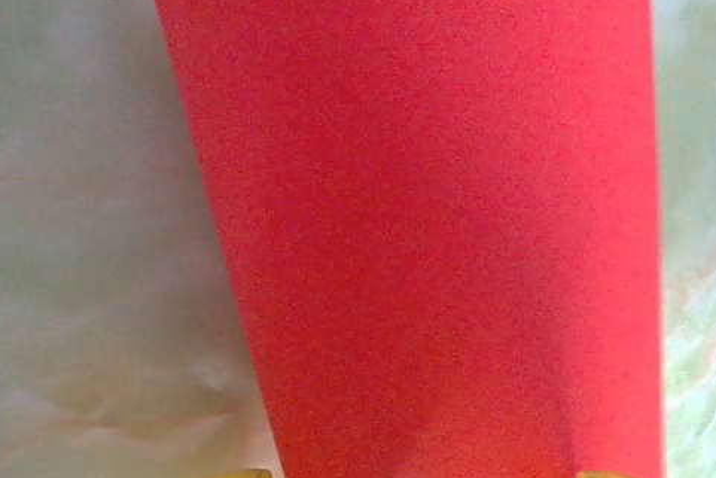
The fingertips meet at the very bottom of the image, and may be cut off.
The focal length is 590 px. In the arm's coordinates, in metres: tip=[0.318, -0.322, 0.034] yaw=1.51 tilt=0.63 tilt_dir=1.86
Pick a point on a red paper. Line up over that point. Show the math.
Red paper: pixel (419, 100)
Spot straight below the gripper: (423, 462)
Gap right in the picture: about -0.005 m
Gap up in the picture: about 0.057 m
Picture right, in the arm's axes = (cos(yaw), sin(yaw)) = (cos(1.51), sin(1.51)) = (0.061, 0.998)
Picture up, in the arm's axes = (-sin(yaw), cos(yaw)) = (-0.998, 0.061)
Move = gap right * picture right + gap up * picture up = -0.005 * (0.061, 0.998) + 0.057 * (-0.998, 0.061) = (-0.057, -0.002) m
New position = tip + move = (0.318, -0.322) + (-0.057, -0.002) = (0.261, -0.324) m
Length of the move = sqrt((-0.057)^2 + (-0.002)^2) = 0.057 m
Lined up before moving (within 0.02 m)? 0.057 >= 0.02, so no
